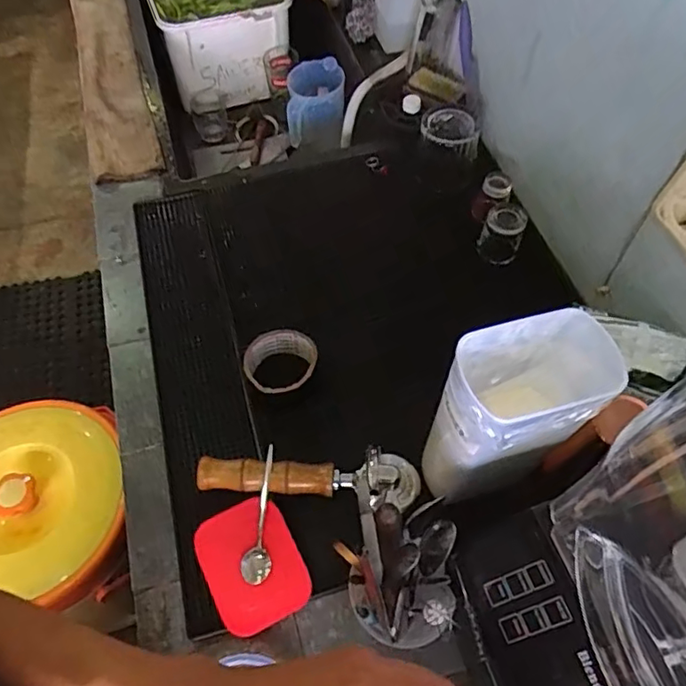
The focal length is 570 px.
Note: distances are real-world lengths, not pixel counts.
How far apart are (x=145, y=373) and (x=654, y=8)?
25.99 inches

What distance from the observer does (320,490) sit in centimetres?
57.3

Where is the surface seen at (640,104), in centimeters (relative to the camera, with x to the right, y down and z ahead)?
(29.6, -23.7, 57.8)

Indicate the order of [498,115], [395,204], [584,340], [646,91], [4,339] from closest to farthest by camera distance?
[584,340]
[646,91]
[498,115]
[395,204]
[4,339]

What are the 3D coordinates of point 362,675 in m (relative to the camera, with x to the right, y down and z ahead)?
(0.010, 0.165, 0.279)

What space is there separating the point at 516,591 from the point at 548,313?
20.9 centimetres

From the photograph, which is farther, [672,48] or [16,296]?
[16,296]

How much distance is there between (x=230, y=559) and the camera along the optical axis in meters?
0.55

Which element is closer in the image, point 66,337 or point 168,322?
point 168,322

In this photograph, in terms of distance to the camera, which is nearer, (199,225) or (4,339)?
(199,225)

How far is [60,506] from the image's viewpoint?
2.435 feet

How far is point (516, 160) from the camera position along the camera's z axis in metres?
0.87

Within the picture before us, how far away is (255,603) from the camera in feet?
1.75

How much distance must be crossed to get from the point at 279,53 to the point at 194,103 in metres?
0.21

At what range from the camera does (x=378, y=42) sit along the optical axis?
105.6 cm

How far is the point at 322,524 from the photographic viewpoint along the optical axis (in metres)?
0.65

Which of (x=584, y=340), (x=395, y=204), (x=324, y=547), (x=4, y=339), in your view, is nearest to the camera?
(x=584, y=340)

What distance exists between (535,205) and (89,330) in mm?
1472

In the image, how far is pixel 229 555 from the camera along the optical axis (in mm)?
546

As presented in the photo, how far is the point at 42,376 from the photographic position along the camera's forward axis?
181.1cm

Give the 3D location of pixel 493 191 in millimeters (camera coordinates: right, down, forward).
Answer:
(204, -205, 781)

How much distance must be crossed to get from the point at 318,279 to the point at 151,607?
643mm

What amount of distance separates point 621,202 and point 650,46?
15.6cm
